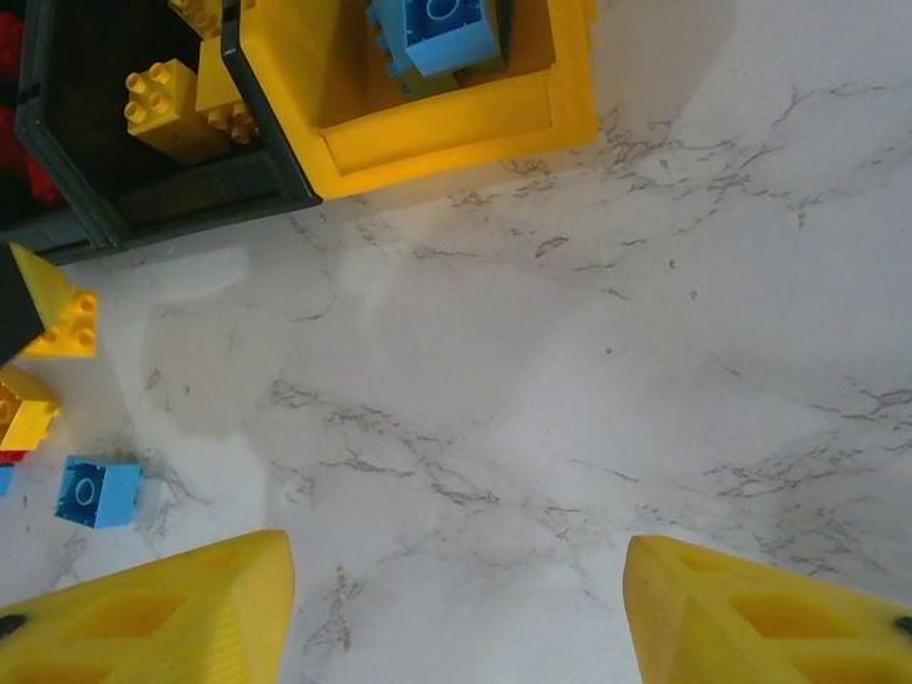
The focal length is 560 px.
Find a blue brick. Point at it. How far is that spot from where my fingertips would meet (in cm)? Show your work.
Where the fingertips would meet: at (459, 563), depth ≈ 9.3 cm
Blue brick: at (96, 499), depth ≈ 28.0 cm
Ahead = object depth - fingertip depth = 28.0 - 9.3 = 18.7 cm
Right of the fingertips ≈ -18.2 cm
Down from the fingertips ≈ 4.1 cm
Distance = √(ahead² + right² + down²) = √(18.7² + (-18.2)² + 4.1²) = 26.4 cm
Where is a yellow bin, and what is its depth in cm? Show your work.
Position in the image: (359, 138)
Edges: (268, 99), (592, 99)
Size in pixels = 592 - 268 = 324 px
True size ≈ 12.3 cm
Depth = focal length · true size / size in pixels = 560 · 12.3 / 324 = 21.3 cm
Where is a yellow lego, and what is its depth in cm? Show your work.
Position in the image: (30, 405)
Edges: (29, 375), (29, 451)
Size in pixels = 451 - 375 = 76 px
True size ≈ 4.6 cm
Depth = focal length · true size / size in pixels = 560 · 4.6 / 76 = 33.9 cm
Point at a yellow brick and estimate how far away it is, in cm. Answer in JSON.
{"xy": [220, 103], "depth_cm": 26.9}
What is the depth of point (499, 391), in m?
0.231
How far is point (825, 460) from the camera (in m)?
0.186
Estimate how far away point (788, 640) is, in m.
0.060
